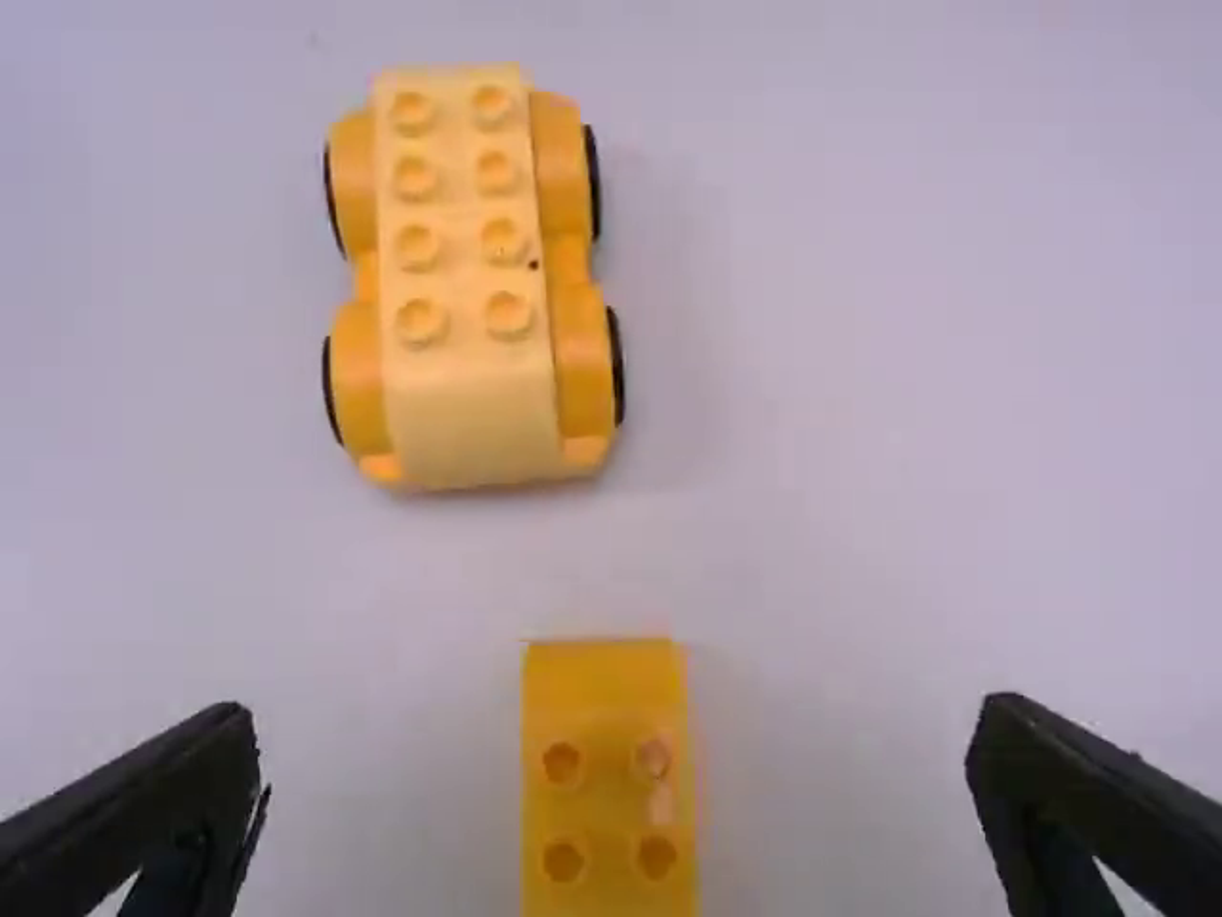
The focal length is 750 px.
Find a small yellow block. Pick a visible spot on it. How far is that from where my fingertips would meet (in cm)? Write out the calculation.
Where the fingertips would meet: pixel (618, 742), depth ≈ 9.5 cm
Small yellow block: pixel (608, 698), depth ≈ 13.6 cm
Ahead = object depth - fingertip depth = 13.6 - 9.5 = 4.1 cm
Right of the fingertips ≈ -0.2 cm
Down from the fingertips ≈ 0.7 cm
Distance = √(ahead² + right² + down²) = √(4.1² + (-0.2)² + 0.7²) = 4.2 cm
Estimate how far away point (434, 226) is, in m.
0.14
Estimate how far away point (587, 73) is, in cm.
20.9
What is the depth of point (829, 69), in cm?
21.4
